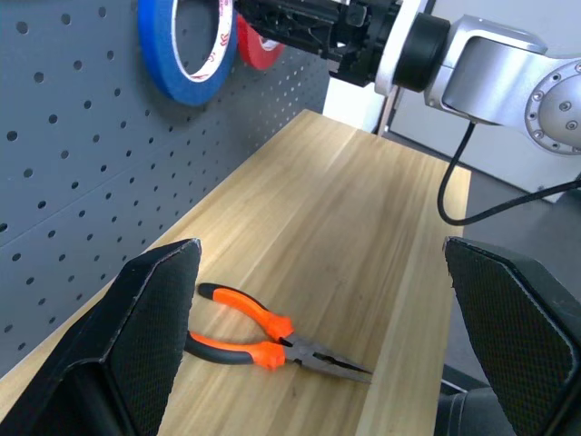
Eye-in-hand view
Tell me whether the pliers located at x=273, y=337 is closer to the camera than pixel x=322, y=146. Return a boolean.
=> True
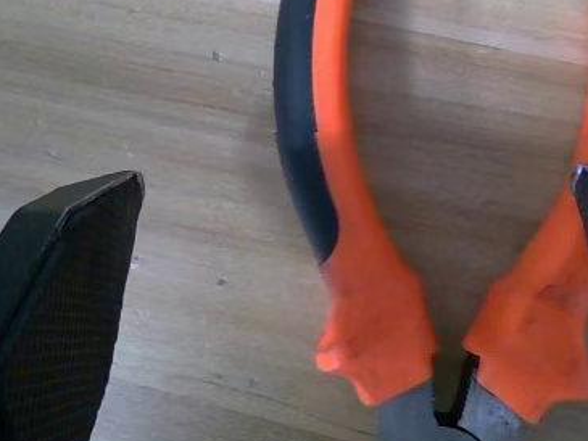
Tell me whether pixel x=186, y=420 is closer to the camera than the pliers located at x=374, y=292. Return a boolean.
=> False
